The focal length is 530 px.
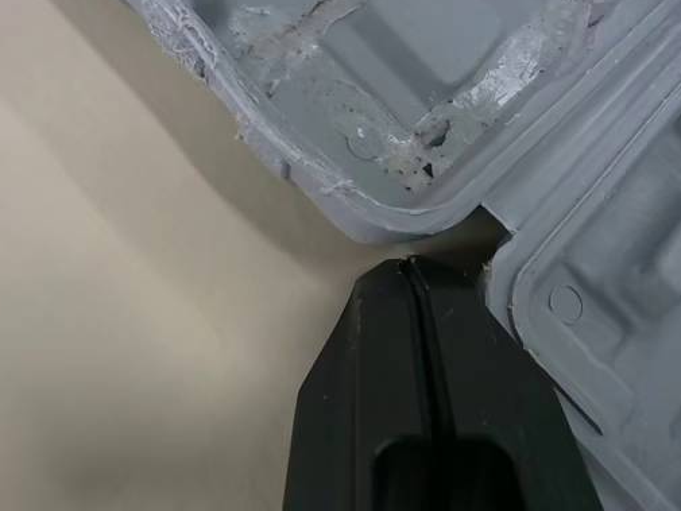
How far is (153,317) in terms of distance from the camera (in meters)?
0.09

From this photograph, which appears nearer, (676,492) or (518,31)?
(676,492)

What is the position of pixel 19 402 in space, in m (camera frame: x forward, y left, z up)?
(0.083, 0.049, -0.022)

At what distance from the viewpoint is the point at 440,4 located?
11.0 cm

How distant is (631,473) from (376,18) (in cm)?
9.5

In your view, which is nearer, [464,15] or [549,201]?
[549,201]

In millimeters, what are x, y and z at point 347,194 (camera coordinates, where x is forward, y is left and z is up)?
(86, -1, 10)

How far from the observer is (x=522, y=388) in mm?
64

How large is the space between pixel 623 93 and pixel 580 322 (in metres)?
0.05

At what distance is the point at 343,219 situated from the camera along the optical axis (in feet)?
0.29

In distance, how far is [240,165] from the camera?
3.88 inches

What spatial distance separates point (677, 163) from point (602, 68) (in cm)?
3.2

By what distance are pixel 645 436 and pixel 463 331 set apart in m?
0.05

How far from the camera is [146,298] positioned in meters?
0.09

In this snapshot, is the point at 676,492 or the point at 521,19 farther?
the point at 521,19

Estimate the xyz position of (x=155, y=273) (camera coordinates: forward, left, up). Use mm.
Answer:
(94, 32, -3)

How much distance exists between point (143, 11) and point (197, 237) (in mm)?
41

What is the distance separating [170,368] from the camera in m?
0.09

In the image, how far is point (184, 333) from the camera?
0.300 feet

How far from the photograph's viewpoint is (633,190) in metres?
0.11

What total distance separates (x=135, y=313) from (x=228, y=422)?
0.96 inches
